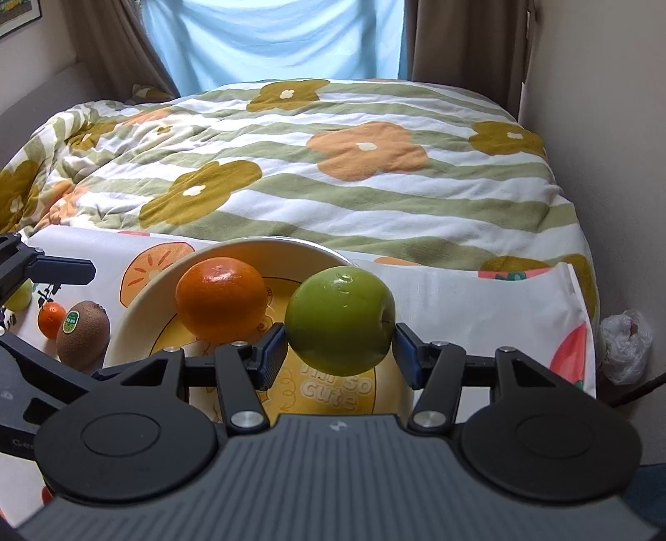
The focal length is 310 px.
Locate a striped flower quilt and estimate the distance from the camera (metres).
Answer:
(333, 166), 0.658 metres

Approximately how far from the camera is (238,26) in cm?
111.6

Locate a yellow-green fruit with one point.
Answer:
(20, 296)

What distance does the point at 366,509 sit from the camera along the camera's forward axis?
0.035 metres

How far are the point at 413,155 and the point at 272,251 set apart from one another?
0.558 meters

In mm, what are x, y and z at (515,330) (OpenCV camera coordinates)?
(130, 54, 194)

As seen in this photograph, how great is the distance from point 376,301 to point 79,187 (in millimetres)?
1138

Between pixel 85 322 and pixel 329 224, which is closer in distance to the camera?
pixel 85 322

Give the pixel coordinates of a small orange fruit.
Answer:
(51, 318)

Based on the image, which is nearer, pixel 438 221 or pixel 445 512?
pixel 445 512

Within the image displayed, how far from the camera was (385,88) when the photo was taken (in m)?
0.924

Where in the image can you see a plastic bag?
(624, 346)

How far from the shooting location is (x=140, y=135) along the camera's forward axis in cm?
88.8

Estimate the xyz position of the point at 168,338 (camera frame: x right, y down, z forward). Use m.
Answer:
(-0.126, 0.061, 0.202)

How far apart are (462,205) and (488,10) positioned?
3.125 ft

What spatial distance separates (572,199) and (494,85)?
618mm

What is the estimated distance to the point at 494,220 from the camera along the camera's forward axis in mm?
515

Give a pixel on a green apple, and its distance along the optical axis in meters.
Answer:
(339, 319), 0.119 meters

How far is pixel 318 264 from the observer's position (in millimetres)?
216

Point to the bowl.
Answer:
(137, 308)

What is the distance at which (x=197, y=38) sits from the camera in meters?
1.154

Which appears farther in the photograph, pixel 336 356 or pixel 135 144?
pixel 135 144

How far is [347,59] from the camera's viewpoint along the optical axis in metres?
1.222
